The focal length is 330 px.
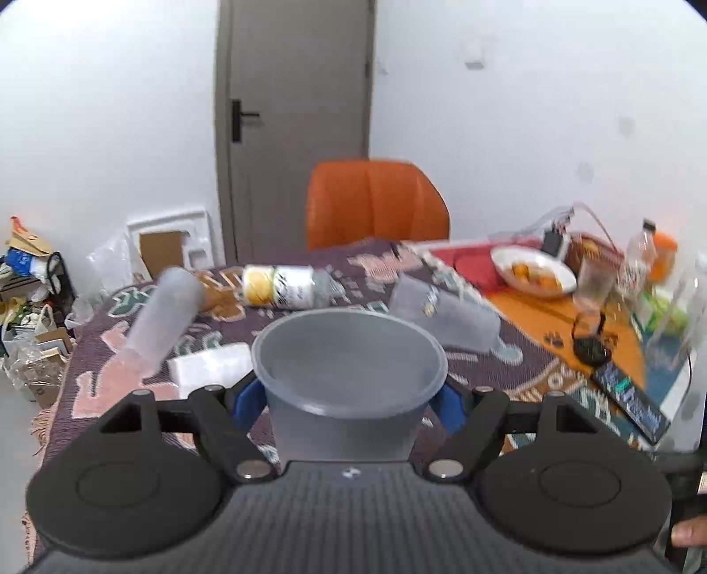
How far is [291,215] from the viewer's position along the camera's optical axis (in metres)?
1.744

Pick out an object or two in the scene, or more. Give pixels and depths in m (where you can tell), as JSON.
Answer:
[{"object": "desk", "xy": [521, 366], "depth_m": 0.381}, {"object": "fruit bowl", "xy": [532, 271], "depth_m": 0.593}, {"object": "grey cup", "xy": [348, 379]}, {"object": "orange chair", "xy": [375, 203], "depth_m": 0.931}, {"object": "grey door", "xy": [294, 119], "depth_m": 1.495}]

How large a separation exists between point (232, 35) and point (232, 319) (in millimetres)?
1504

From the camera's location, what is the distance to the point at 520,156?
88.3cm

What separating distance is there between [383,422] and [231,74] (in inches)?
66.35

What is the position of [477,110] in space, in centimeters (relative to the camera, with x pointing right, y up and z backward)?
(45.5, 66.1, -98.5)

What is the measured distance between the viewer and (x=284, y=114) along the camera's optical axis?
1.464 metres

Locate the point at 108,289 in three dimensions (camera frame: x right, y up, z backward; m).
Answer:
(-1.179, 0.022, -1.289)

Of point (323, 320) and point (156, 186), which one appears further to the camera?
point (156, 186)

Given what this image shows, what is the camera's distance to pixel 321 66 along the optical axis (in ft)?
4.590

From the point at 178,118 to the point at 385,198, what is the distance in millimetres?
1128

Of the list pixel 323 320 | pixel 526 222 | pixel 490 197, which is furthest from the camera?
pixel 490 197

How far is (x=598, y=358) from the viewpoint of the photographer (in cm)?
38.2

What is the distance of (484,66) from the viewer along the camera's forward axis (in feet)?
2.875

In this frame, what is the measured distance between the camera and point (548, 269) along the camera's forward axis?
612mm

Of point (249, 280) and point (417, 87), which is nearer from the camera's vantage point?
point (249, 280)

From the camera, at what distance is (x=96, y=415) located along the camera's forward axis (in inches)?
10.53

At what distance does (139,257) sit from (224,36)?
1.171m
